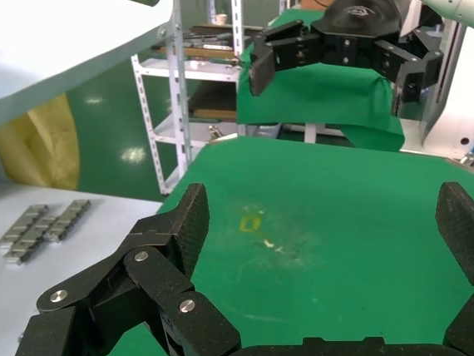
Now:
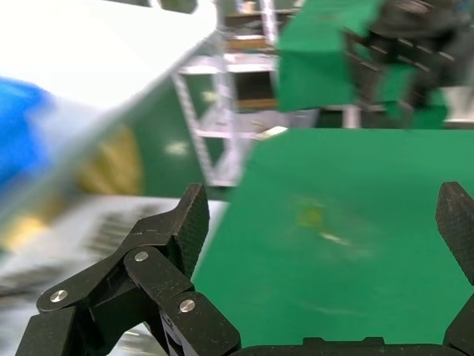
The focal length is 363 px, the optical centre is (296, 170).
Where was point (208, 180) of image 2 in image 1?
[159, 185]
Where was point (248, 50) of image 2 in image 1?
[214, 59]
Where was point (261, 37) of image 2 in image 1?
[229, 48]
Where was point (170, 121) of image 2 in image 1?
[126, 124]
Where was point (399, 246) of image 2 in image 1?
[339, 258]
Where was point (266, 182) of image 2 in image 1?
[212, 185]
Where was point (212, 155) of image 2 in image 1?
[162, 161]
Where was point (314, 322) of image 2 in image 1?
[243, 329]
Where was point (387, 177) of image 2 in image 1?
[336, 191]
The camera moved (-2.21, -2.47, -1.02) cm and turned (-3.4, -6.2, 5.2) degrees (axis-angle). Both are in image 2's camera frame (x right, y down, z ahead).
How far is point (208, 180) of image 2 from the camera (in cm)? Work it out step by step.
In image 1: (159, 185)
Lens distortion: small
Without the rotation = (159, 185) rotated by (3.4, 6.2, -5.2) degrees = (203, 173)
Parallax in y = 173 − 180 = -7 px, too small to triangulate
Depth ≈ 205.0 cm
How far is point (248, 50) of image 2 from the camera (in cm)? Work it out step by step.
In image 1: (214, 59)
Lens distortion: small
Without the rotation = (214, 59) rotated by (3.4, 6.2, -5.2) degrees = (243, 44)
Parallax in y = 44 − 50 = -6 px, too small to triangulate
Depth ≈ 165.1 cm
